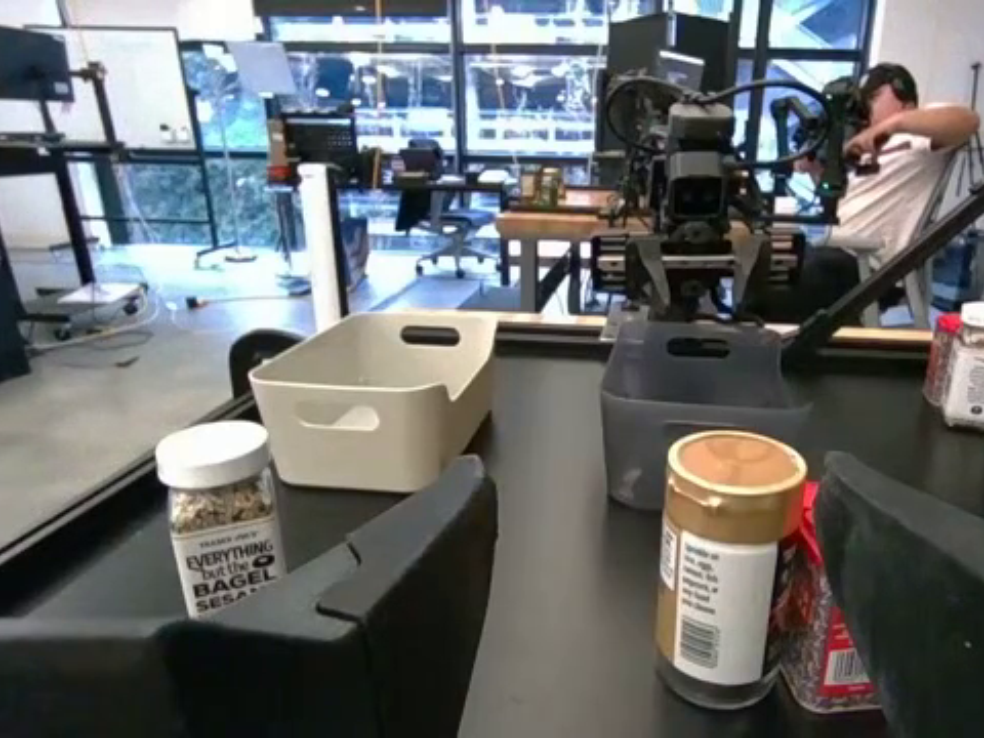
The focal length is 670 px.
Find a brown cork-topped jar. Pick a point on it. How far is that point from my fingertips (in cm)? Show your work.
Where the fingertips would meet: pixel (654, 492), depth ~ 11.0 cm
Brown cork-topped jar: pixel (734, 470), depth ~ 29.3 cm
Forward = object depth - fingertip depth = 29.3 - 11.0 = 18.3 cm
Right of the fingertips ~ 5.3 cm
Down from the fingertips ~ 2.3 cm
Distance = sqrt(forward**2 + right**2 + down**2) = sqrt(18.3**2 + 5.3**2 + 2.3**2) = 19.2 cm
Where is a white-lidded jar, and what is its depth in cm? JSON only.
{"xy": [214, 458], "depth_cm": 32.8}
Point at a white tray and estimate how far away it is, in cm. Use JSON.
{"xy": [374, 398], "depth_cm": 46.3}
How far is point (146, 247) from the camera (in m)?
3.998
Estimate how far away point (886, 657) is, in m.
0.084
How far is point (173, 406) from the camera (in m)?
2.490
